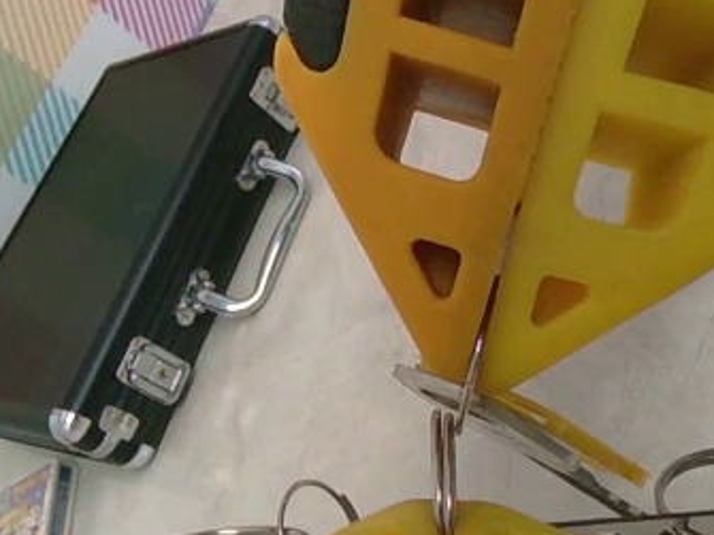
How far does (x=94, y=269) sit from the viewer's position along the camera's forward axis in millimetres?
524

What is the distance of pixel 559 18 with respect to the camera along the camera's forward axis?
7.0cm

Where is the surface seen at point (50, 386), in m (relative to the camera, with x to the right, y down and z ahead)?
(-0.169, 0.066, 0.486)

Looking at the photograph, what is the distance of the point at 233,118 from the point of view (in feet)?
1.76

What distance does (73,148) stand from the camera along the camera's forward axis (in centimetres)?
64.9

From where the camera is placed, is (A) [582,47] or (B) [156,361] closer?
(A) [582,47]

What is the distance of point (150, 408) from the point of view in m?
0.49

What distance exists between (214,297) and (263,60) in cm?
16.1

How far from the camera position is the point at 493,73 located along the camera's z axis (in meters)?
0.07

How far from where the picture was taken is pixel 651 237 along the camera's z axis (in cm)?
7.6

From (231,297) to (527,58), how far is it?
471mm

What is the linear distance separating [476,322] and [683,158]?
2.6 centimetres

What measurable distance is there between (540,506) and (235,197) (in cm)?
29.2

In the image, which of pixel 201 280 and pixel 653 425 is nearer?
pixel 653 425

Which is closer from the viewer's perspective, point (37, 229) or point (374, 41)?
point (374, 41)

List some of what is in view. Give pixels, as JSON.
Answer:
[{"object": "small wire ring", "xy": [442, 457]}]

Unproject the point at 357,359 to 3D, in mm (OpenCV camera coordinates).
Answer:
(1, 47, 436)

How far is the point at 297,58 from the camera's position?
0.251 feet
